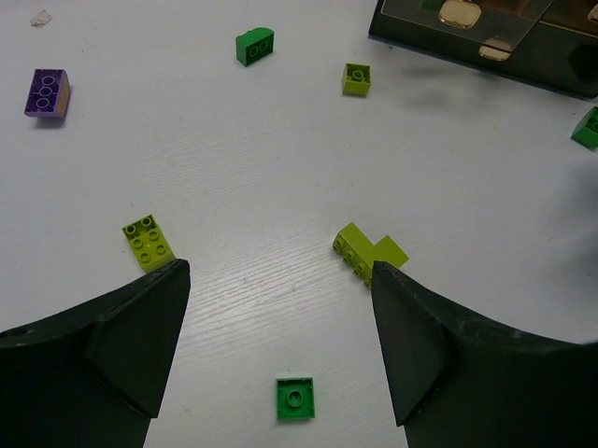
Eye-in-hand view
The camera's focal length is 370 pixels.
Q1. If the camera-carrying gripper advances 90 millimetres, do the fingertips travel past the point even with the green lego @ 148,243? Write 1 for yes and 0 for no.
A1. 0

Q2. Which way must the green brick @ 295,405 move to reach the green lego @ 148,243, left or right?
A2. Left

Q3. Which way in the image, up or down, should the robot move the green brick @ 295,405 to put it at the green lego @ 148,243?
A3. Up

